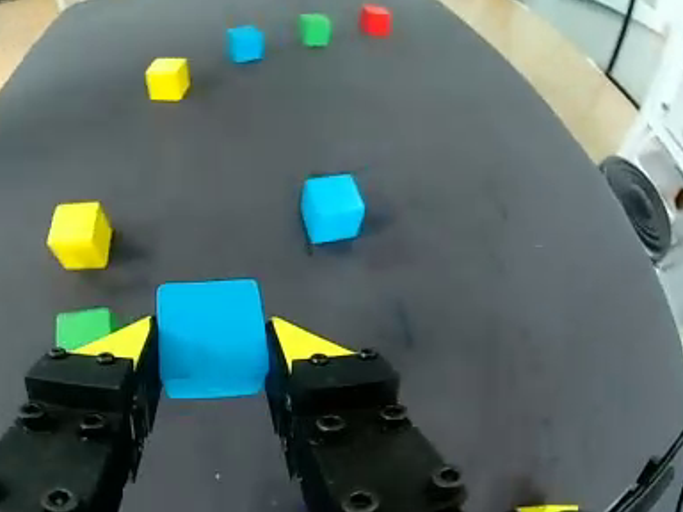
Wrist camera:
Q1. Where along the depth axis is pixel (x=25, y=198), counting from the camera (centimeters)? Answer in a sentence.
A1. It's roughly 21.2 centimeters from the lens.

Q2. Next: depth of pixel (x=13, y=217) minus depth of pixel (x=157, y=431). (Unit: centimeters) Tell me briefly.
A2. 3.9 centimeters behind.

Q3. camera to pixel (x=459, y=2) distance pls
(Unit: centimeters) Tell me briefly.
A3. 273.8 centimeters or so.

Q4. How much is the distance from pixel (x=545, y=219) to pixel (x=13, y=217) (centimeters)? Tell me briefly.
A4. Best guess: 42.8 centimeters.

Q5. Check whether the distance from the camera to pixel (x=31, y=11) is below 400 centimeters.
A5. Yes

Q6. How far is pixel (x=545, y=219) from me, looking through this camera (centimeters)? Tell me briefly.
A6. Approximately 29.0 centimeters.

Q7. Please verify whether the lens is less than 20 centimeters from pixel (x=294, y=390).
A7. Yes

